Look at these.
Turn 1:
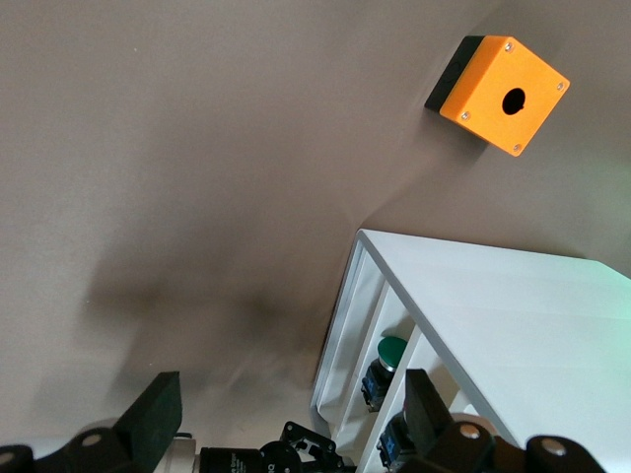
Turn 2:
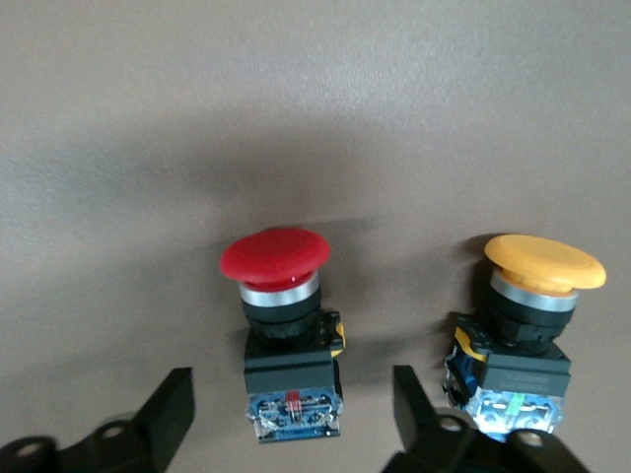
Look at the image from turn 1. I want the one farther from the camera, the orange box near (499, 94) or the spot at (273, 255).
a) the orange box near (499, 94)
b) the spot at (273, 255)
b
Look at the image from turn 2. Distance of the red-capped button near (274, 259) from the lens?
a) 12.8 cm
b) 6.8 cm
a
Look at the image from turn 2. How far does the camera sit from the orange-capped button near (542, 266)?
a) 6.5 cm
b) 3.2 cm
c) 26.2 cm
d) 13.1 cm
d
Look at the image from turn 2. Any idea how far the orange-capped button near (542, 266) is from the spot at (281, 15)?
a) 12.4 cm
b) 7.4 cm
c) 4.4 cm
a
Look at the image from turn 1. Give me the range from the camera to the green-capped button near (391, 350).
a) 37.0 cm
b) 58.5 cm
a
